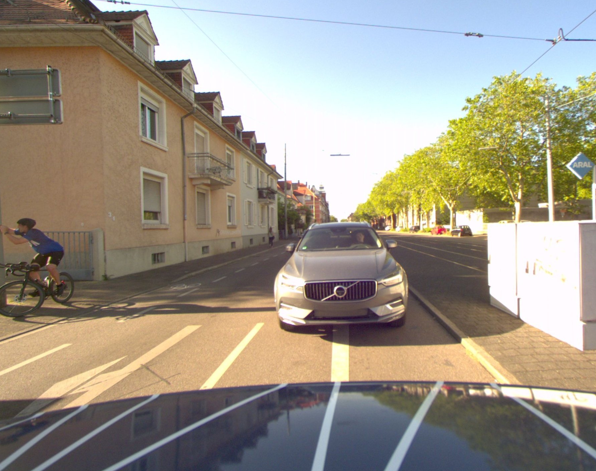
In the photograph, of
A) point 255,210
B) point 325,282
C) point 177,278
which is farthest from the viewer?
point 255,210

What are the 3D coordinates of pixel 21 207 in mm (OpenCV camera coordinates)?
(-8274, -875, 10463)

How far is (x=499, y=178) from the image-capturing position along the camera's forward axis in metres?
31.8

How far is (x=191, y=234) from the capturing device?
51.0 ft

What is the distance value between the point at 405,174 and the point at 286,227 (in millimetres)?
30528

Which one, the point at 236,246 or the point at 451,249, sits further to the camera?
the point at 236,246

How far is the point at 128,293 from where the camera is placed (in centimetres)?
911

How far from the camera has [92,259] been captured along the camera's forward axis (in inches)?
391

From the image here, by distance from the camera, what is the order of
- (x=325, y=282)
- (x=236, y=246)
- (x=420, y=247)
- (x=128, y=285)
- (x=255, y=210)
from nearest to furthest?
(x=325, y=282) → (x=128, y=285) → (x=420, y=247) → (x=236, y=246) → (x=255, y=210)

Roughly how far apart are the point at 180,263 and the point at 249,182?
1249 centimetres

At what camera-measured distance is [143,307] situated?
7517mm

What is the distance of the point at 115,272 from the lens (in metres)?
10.6

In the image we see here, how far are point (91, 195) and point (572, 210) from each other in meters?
51.4

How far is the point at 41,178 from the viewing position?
33.9 feet

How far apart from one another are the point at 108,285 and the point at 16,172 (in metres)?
4.45

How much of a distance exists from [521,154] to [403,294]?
113 feet

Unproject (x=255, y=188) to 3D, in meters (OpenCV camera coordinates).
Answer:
(-3.43, -4.01, 26.50)

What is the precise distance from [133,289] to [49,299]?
8.19 ft

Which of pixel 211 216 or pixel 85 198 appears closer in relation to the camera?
pixel 85 198

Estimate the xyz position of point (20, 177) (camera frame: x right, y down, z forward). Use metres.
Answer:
(-8.28, -1.78, 10.40)

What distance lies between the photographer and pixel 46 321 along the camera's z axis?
6.66 metres

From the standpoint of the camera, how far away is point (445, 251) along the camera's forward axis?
628 inches

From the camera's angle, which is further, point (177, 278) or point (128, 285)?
point (177, 278)
